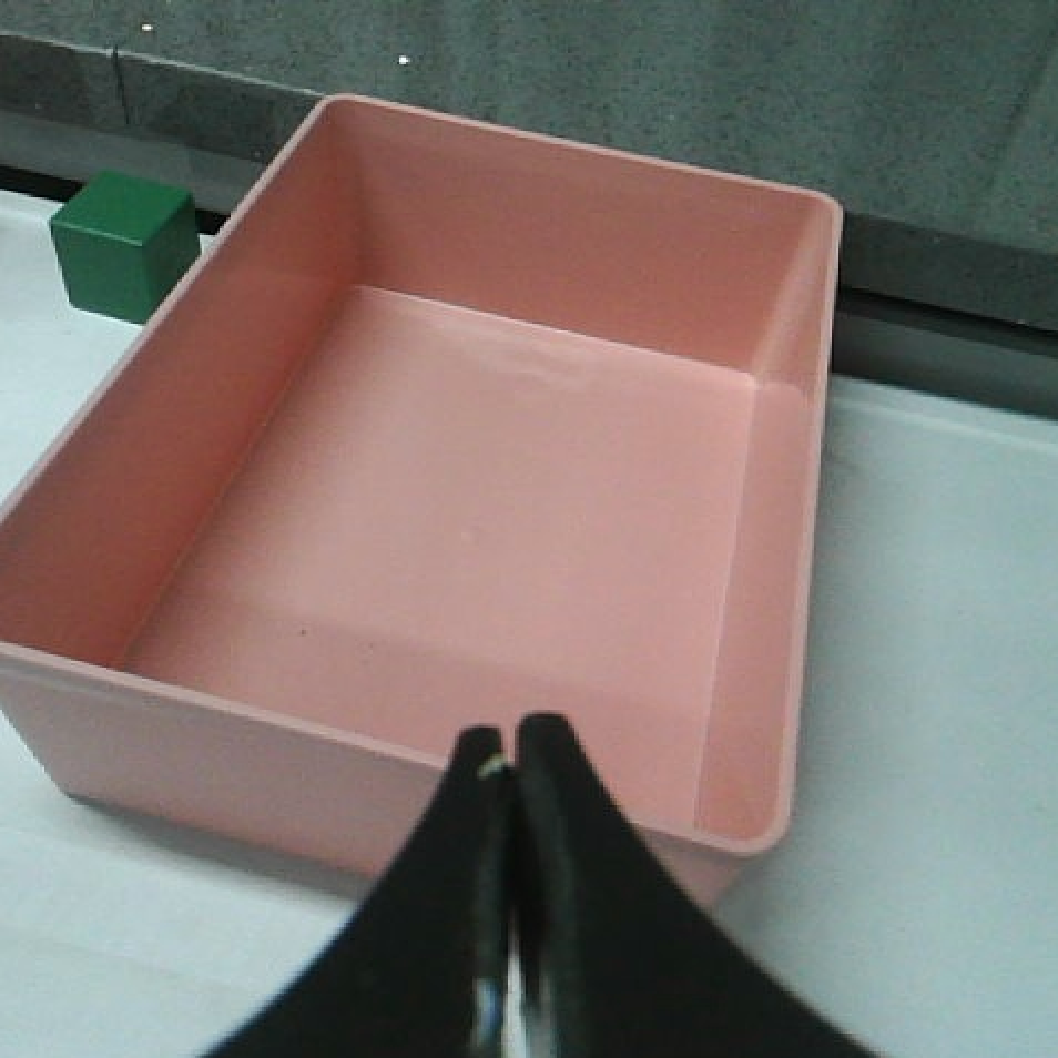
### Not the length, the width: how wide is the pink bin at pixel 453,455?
23.8 centimeters.

